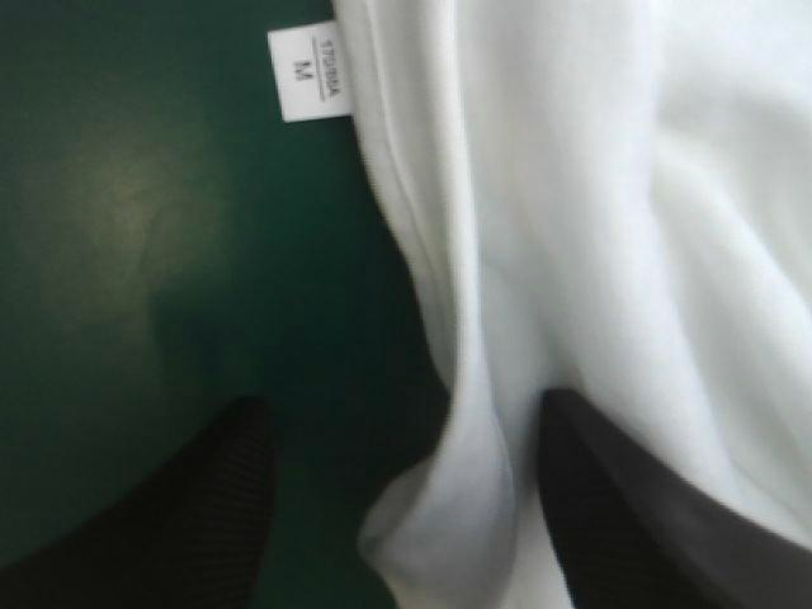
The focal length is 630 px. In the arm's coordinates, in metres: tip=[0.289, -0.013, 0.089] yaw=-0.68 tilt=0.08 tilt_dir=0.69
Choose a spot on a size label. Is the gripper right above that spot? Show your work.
Size label: pixel (307, 75)
Spot straight below the gripper: (408, 421)
Error right in the image ≈ -0.016 m
Error up in the image ≈ 0.067 m
Image right, in the arm's axes = (cos(yaw), sin(yaw)) = (cos(-0.68), sin(-0.68)) = (0.778, -0.629)
Image up, in the arm's axes = (-sin(yaw), cos(yaw)) = (0.629, 0.778)
Move = error right × image right + error up × image up = -0.016 × (0.778, -0.629) + 0.067 × (0.629, 0.778) = (0.030, 0.062) m
Goal = tip + move = (0.289, -0.013) + (0.030, 0.062) = (0.319, 0.049) m
Distance to move = √(0.030² + 0.062²) = 0.069 m
Lined up (within 0.02 m)? 0.069 ≥ 0.02, so no
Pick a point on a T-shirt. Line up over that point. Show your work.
T-shirt: pixel (609, 229)
Spot straight below the gripper: (408, 421)
Error right in the image ≈ 0.034 m
Error up in the image ≈ 0.040 m
Image right, in the arm's axes = (cos(yaw), sin(yaw)) = (cos(-0.68), sin(-0.68)) = (0.778, -0.629)
Image up, in the arm's axes = (-sin(yaw), cos(yaw)) = (0.629, 0.778)
Move = error right × image right + error up × image up = 0.034 × (0.778, -0.629) + 0.040 × (0.629, 0.778) = (0.052, 0.010) m
Goal = tip + move = (0.289, -0.013) + (0.052, 0.010) = (0.341, -0.003) m
Distance to move = √(0.052² + 0.010²) = 0.053 m
Lined up before moving (within 0.02 m)? 0.053 ≥ 0.02, so no
